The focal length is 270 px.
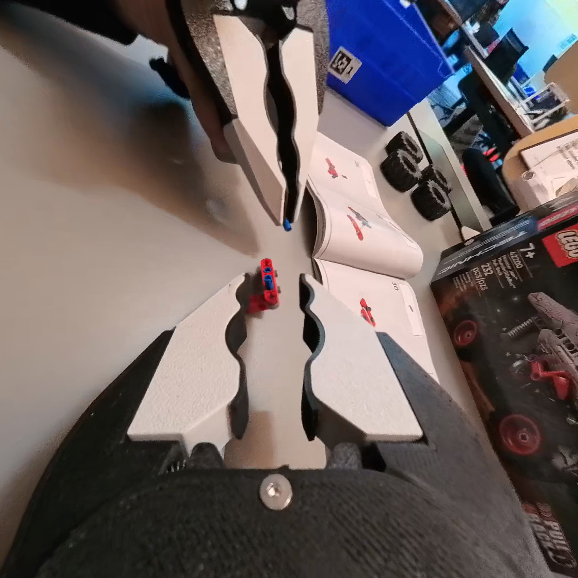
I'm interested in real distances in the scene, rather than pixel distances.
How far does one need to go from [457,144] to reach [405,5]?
2402mm

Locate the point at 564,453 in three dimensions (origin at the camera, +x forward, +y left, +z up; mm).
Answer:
(224, -218, -131)

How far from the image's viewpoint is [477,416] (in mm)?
272

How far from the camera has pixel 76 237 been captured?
138 millimetres

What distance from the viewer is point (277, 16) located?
15.3cm

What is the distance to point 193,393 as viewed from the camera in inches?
2.73

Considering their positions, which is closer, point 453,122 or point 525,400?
point 525,400

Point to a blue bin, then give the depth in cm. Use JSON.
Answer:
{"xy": [383, 45], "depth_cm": 37.6}

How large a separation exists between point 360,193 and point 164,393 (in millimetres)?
319

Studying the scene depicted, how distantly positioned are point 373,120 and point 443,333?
0.362m

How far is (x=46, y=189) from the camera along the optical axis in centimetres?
13.9

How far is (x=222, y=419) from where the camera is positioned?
6.6cm

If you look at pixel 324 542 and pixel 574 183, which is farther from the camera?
pixel 574 183

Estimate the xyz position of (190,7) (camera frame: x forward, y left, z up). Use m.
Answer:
(0.122, 0.043, 0.121)

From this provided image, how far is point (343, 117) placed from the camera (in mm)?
403

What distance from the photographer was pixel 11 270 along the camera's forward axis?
0.117 meters

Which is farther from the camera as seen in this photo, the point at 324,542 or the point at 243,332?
the point at 243,332

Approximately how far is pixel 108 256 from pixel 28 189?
0.049m
